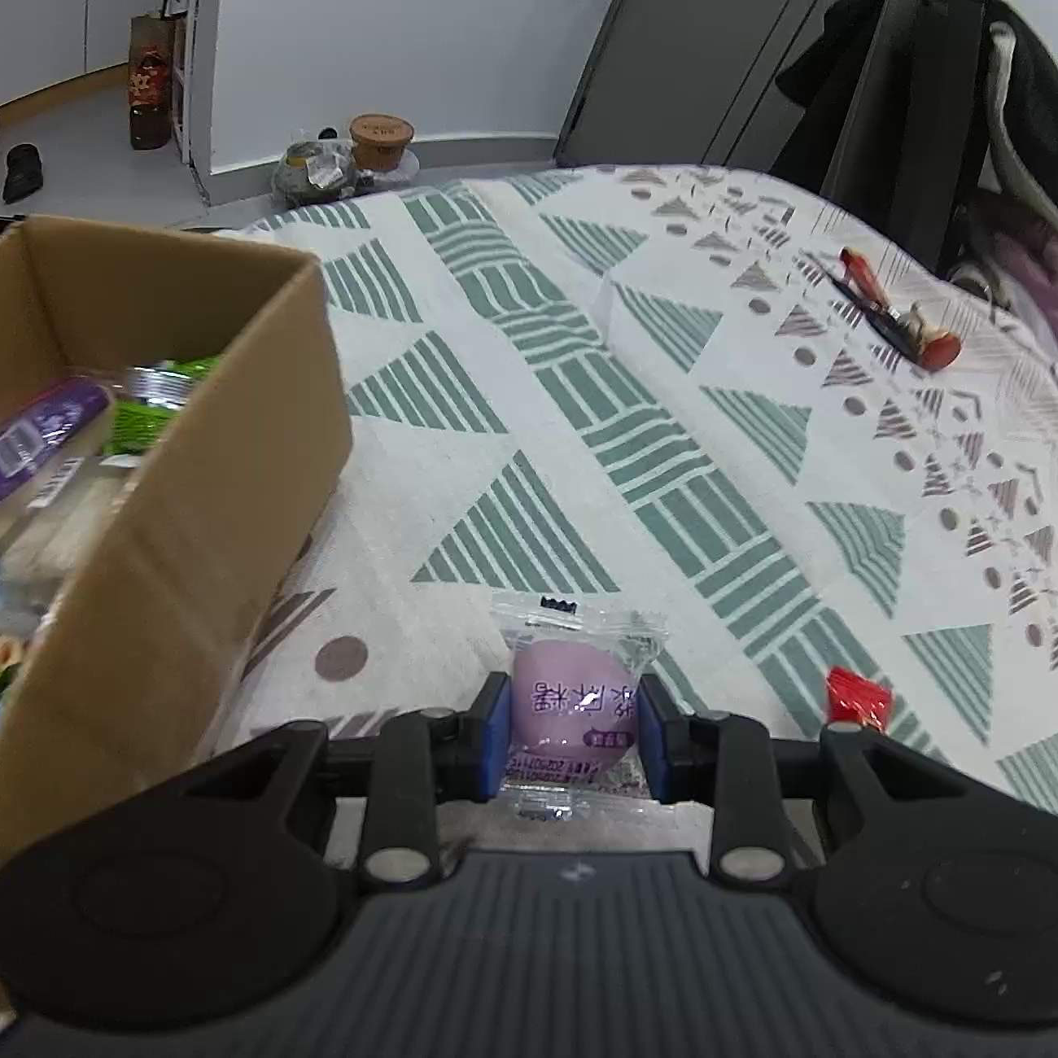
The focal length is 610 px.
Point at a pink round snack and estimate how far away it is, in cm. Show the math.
Pixel: (572, 696)
Edges: (574, 642), (574, 758)
Apparent size = 758 - 642 = 116 px
True size ≈ 2.8 cm
Depth = focal length · true size / apparent size = 610 · 2.8 / 116 = 14.7 cm
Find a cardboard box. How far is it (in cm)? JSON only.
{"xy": [128, 670], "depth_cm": 9.7}
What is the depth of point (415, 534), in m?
0.220
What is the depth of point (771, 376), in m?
0.343
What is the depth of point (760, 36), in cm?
88.1
